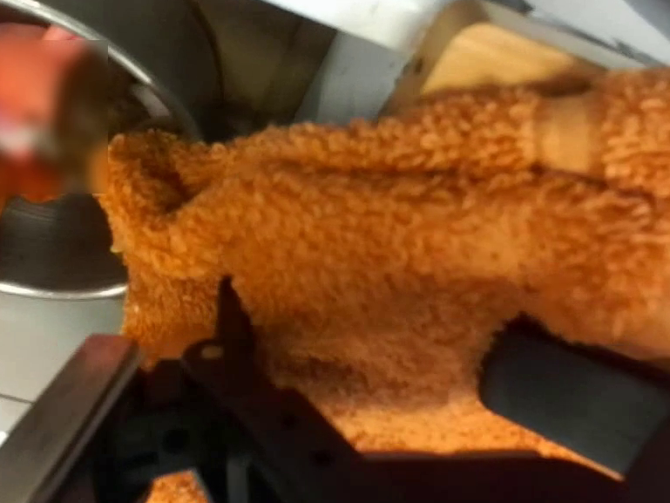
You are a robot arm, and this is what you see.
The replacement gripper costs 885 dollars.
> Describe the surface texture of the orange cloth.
It is fluffy and covered in small raised loops.
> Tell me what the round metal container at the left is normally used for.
It is normally used for holding or cooking food.
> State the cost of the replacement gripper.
885 dollars
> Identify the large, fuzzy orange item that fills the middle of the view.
It is a terry cloth towel.
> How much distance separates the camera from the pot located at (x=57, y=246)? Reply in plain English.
21.0 centimetres from the camera.
